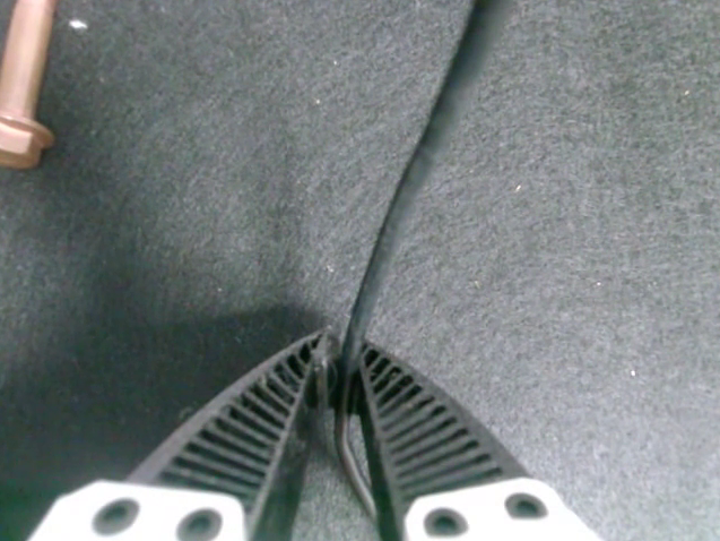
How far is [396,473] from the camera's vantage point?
86 mm

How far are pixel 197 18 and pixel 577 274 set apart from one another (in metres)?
0.139

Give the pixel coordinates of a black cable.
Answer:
[433, 147]

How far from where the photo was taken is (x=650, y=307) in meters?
0.146

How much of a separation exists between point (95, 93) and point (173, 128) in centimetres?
2.8

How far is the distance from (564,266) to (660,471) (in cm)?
6.0

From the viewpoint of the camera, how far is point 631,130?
0.503 ft

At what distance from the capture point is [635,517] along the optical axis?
13.8 cm

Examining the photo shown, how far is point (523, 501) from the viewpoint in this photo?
0.255 feet

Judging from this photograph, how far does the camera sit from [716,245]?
148 millimetres

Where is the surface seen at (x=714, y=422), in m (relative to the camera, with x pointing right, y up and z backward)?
(0.097, -0.041, -0.142)

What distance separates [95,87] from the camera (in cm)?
15.8

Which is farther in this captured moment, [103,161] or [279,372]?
[103,161]

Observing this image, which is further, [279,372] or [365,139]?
[365,139]

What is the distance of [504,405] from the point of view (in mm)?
142

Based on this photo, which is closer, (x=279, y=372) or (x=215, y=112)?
(x=279, y=372)

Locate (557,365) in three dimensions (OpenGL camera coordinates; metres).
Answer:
(0.055, -0.026, -0.144)

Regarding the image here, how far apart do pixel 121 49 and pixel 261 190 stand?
65 millimetres
